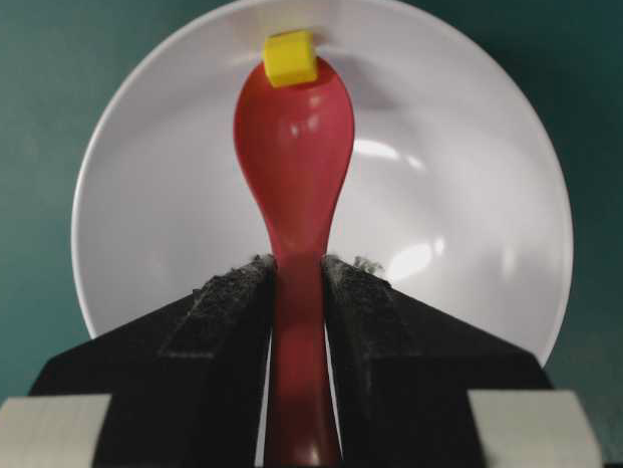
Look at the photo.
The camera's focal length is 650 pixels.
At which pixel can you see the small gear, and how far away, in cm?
No small gear visible

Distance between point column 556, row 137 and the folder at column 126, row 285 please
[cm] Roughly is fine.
Can't see any folder

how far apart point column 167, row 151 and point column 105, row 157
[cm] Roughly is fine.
2 cm

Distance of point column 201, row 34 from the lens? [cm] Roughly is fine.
19 cm

